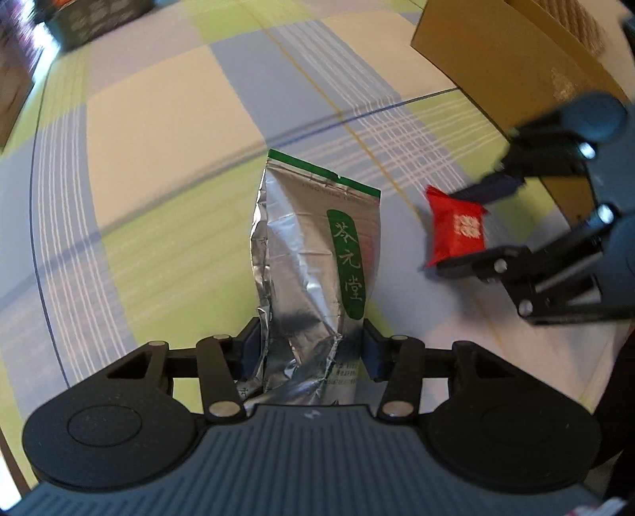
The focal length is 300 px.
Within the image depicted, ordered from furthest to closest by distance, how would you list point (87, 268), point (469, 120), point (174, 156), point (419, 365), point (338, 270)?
point (469, 120) → point (174, 156) → point (87, 268) → point (338, 270) → point (419, 365)

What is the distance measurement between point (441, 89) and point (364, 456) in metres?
0.320

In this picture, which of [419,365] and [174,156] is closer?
[419,365]

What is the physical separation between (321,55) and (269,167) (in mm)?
181

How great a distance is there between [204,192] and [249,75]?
125 millimetres

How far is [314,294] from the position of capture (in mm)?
128

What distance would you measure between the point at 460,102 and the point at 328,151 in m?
0.170

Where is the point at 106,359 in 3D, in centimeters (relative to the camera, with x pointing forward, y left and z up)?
(14.0, 12.5, -6.5)

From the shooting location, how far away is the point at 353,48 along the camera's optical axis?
25.7 cm

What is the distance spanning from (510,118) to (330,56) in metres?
0.205

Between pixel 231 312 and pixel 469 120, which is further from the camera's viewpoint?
pixel 469 120

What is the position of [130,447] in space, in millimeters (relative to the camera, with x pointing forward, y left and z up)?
(40, 35, -38)

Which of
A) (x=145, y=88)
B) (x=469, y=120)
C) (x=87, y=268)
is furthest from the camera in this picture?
(x=469, y=120)

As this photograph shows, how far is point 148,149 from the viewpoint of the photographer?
18.9 cm

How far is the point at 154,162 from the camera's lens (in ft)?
0.610

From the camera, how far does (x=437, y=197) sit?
0.181 m

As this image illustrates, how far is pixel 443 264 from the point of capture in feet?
0.556

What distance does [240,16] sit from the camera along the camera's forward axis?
260mm

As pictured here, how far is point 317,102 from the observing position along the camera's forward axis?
0.725ft

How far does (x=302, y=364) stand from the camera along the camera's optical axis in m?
0.122

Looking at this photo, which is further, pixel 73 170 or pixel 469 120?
pixel 469 120

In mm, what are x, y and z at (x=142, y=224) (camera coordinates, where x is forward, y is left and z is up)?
(171, 111, 19)

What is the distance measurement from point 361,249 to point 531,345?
0.529ft
